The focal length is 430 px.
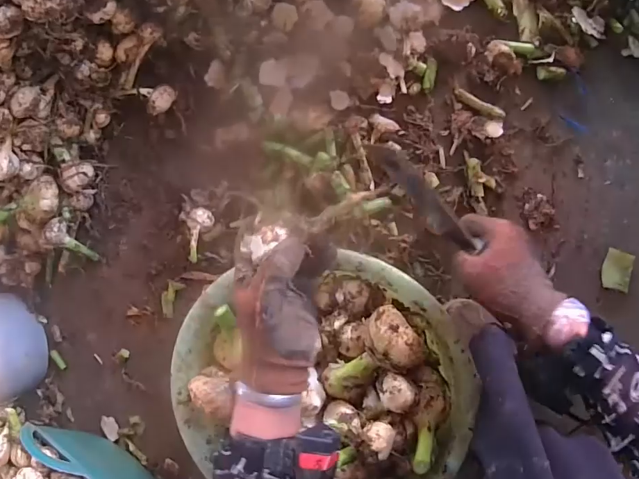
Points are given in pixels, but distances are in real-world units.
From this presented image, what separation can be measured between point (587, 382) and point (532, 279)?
0.327 ft

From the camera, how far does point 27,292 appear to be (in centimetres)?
67.2

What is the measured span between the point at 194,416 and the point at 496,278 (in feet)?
1.295

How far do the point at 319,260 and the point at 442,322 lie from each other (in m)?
0.149

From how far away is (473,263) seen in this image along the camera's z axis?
337 mm

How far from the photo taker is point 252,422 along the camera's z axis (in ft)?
1.070

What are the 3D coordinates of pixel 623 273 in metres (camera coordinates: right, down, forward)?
(0.395, 0.033, 0.452)

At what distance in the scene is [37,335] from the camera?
67.0 cm

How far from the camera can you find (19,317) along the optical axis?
63.8cm

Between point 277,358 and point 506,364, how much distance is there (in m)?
0.172

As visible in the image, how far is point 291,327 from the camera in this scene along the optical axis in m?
0.331

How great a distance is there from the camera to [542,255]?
0.482 meters

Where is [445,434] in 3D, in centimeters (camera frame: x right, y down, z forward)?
(14.6, 21.4, 43.1)

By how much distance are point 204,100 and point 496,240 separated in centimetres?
44.7

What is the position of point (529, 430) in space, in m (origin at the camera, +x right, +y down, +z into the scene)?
(0.125, 0.107, 0.211)

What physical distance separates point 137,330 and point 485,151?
0.579 metres

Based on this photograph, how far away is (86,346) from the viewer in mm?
664

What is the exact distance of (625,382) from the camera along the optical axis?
26.8cm
